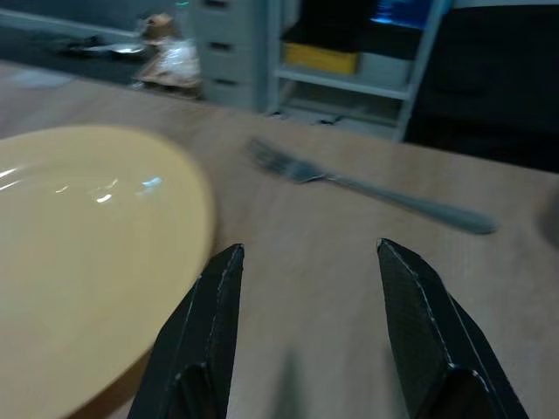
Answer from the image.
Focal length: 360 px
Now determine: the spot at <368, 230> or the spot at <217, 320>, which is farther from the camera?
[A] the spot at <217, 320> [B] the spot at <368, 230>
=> B
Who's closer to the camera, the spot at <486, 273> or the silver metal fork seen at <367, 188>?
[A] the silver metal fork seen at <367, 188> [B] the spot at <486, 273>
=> B
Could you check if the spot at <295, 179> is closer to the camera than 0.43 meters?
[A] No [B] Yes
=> B
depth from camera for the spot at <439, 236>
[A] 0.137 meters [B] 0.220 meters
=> B
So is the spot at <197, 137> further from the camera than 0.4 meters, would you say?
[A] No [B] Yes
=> A
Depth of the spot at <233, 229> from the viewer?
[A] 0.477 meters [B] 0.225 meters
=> B
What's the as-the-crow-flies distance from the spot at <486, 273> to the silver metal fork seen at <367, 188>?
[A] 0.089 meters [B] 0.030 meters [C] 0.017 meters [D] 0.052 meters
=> A
